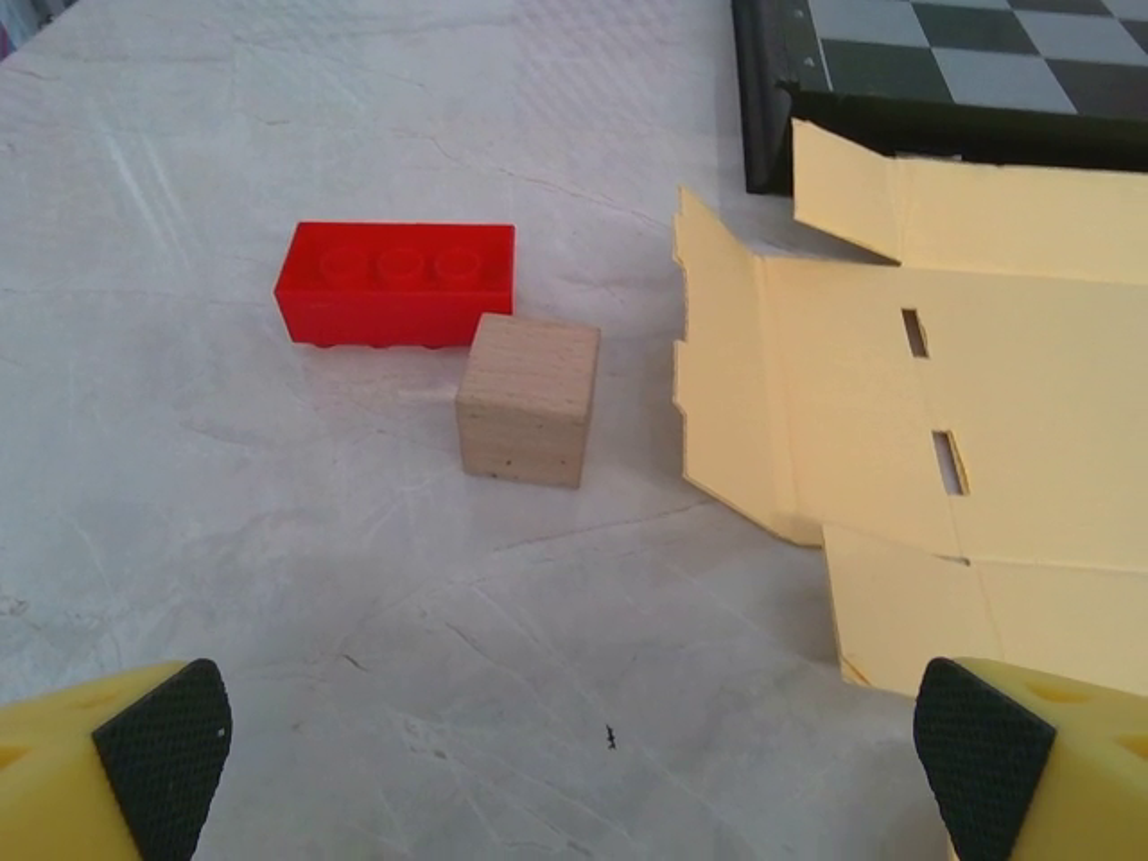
- Let's figure out how wide the wooden cube is.
- 3.0 cm
- how far apart the wooden cube at column 528, row 399 and the red toy brick at column 395, row 282
- 5.8 cm
- How far off is the wooden cube from whoever took this picture?
- 15.9 cm
- How much distance separates the camera from the red toy brick?
- 19.0 cm
